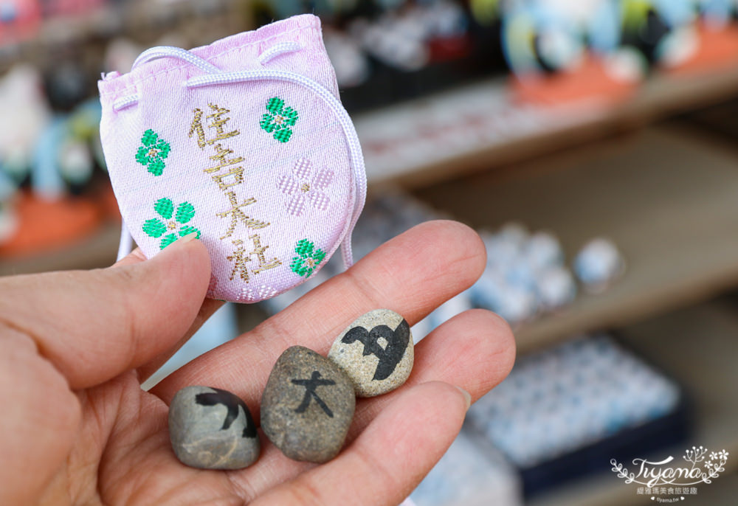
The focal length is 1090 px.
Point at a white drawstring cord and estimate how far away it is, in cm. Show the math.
Location: (272, 75)
Edge pixels: (159, 46), (365, 175)
Apparent size = sqrt((365 - 159)^2 + (175 - 46)^2) = 243 px
True size ≈ 5.4 cm
Depth = focal length * true size / apparent size = 1090 * 5.4 / 243 = 24.2 cm
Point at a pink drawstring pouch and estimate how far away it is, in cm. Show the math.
Location: (236, 156)
Edge pixels: (143, 52), (347, 265)
Apparent size = sqrt((347 - 143)^2 + (265 - 52)^2) = 295 px
True size ≈ 6.7 cm
Depth = focal length * true size / apparent size = 1090 * 6.7 / 295 = 24.8 cm
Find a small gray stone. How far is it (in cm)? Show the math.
Location: (307, 406)
Edge pixels: (299, 346), (313, 461)
Apparent size = sqrt((313 - 299)^2 + (461 - 346)^2) = 116 px
True size ≈ 2.5 cm
Depth = focal length * true size / apparent size = 1090 * 2.5 / 116 = 23.5 cm
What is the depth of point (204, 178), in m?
0.25
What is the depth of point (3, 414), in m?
0.21
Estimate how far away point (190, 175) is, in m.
0.25
